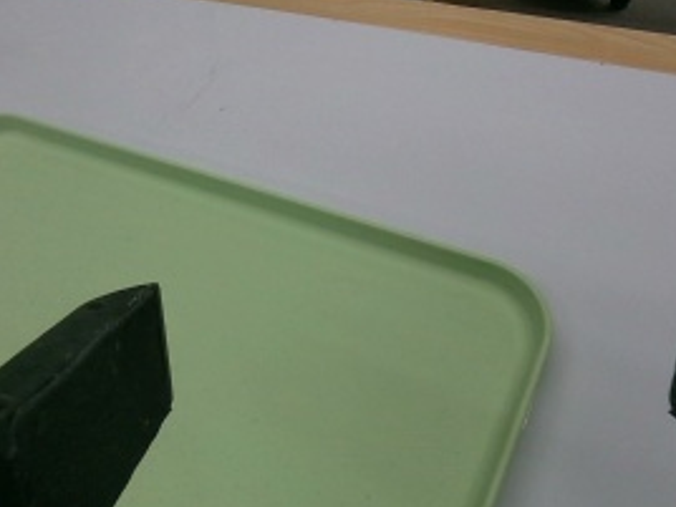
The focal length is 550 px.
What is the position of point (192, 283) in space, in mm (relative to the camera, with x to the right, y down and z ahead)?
(-67, 14, 259)

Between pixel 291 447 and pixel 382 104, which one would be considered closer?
pixel 291 447

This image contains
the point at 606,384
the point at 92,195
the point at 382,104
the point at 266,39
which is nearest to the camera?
the point at 606,384

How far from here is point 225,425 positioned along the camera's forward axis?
20.8cm

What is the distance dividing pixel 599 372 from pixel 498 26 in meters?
0.33

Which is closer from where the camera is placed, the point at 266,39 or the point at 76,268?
the point at 76,268

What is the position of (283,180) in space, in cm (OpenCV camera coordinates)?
(-2.9, -4.0, 30.4)

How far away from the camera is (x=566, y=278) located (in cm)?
23.6

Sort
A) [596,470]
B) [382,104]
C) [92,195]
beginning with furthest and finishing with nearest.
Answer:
[382,104] > [92,195] > [596,470]

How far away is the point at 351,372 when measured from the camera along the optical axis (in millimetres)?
216

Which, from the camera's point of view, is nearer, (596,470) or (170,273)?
(596,470)

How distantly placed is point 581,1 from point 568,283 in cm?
166.0

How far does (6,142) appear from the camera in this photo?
35.7 centimetres

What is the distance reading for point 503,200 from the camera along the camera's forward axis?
273mm

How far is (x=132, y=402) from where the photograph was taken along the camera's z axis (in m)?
0.08

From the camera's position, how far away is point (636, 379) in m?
0.20

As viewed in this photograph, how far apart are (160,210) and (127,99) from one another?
12.6cm

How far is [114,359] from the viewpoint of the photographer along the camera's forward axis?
2.97 inches

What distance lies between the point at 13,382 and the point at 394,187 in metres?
0.24

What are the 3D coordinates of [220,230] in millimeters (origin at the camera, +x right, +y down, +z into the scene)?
(-58, -11, 281)

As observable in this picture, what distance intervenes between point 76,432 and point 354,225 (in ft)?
0.67

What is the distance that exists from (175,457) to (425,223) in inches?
5.97

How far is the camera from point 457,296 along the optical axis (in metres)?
0.23
